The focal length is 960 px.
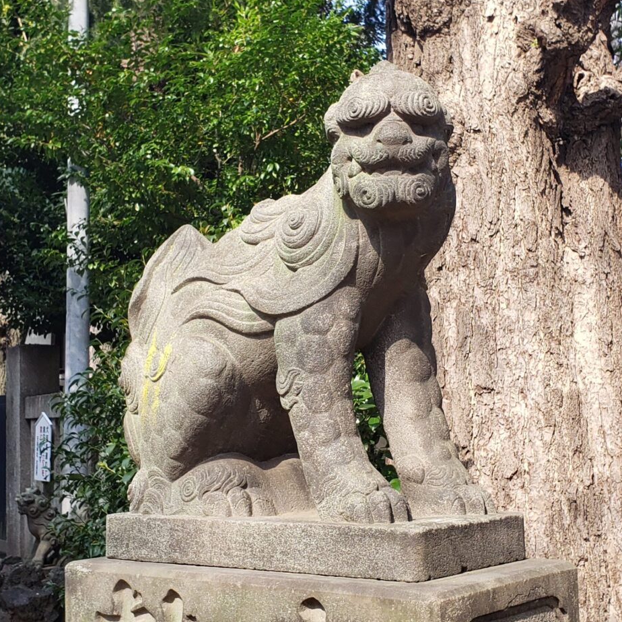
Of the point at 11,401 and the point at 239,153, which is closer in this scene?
the point at 239,153

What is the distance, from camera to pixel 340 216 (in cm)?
270

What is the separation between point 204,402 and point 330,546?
0.59 meters

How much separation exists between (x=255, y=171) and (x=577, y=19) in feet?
7.54

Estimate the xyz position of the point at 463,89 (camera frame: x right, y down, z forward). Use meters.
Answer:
(0.79, -1.15, 4.94)

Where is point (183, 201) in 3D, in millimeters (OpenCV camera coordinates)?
(-831, -712, 6208)

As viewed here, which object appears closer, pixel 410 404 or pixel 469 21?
pixel 410 404

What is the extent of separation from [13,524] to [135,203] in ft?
14.3

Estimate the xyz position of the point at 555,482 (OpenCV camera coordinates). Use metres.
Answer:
(1.16, 0.81, 4.53)

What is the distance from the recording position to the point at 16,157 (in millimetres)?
10080

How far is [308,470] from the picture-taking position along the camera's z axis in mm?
2681

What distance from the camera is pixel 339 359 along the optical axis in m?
2.69

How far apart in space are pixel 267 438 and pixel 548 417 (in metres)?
2.03

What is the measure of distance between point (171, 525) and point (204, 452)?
0.24 metres

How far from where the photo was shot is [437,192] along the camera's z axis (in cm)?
265

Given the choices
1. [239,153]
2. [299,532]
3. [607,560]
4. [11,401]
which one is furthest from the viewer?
[11,401]

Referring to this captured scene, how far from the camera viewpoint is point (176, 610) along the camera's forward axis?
9.10 ft

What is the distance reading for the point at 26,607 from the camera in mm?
5633

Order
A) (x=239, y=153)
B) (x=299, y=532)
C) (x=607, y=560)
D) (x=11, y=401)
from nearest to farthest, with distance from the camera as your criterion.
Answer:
(x=299, y=532) → (x=607, y=560) → (x=239, y=153) → (x=11, y=401)

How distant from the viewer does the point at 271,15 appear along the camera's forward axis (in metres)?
6.09

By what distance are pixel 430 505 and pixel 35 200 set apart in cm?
796

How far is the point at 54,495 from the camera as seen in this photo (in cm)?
613

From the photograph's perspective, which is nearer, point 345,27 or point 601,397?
point 601,397
